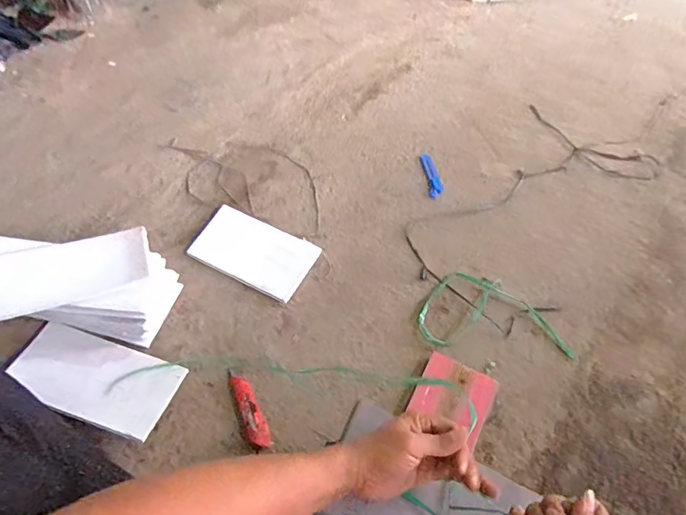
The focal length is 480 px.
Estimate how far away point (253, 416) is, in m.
0.804
